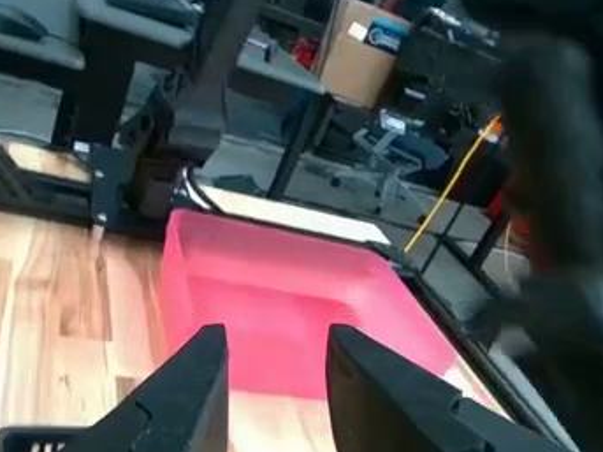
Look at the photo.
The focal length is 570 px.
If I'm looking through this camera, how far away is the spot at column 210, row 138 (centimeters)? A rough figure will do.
57
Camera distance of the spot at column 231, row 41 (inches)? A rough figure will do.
20
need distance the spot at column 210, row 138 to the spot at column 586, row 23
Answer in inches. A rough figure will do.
15
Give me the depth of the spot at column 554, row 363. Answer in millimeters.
252
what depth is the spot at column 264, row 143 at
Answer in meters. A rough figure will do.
3.86
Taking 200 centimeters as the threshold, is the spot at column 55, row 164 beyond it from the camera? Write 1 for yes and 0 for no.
0
